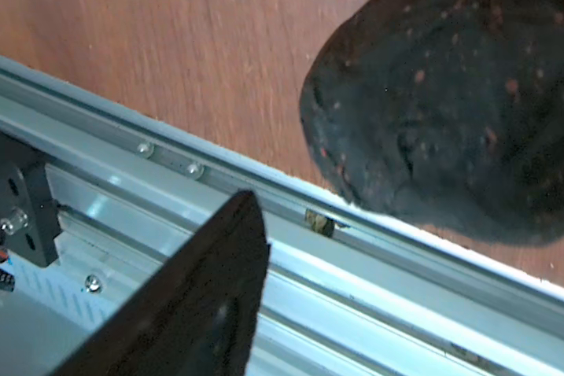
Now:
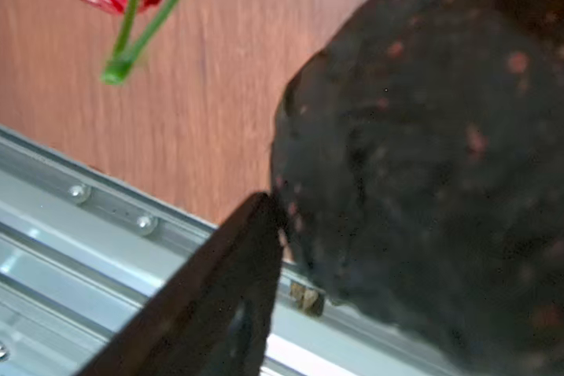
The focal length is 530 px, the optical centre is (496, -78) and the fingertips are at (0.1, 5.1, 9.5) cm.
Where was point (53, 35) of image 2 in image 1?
[107, 6]
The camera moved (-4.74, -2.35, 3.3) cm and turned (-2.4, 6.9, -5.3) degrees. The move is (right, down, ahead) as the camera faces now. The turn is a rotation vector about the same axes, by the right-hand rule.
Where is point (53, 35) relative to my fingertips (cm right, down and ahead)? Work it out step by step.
Match in image 1: (107, 6)
Lens distortion: small
Without the rotation = (107, 6) rotated by (2.4, -6.9, 5.3) degrees = (-5, -52)
Disparity in y = -52 - 35 = -87 px
Pixels from centre = -52 - (-78) = 26 px
Depth = (focal length × move down - pixels from centre × move ahead) / disparity = (530 × (-2.35) - 26 × 3.3) / (-87) = (-1245.5 - 85.8) / (-87) = -1331.3 / (-87) = 15.3 cm
Right of the camera ≈ -12.8 cm
Down from the camera ≈ 3.1 cm
From the fingertips = (right, down, depth) - fingertips = (-12.8, 3.1, 15.3) - (0.1, 5.1, 9.5) = (-12.9, -2.0, 5.8) cm
Between the fingers? no
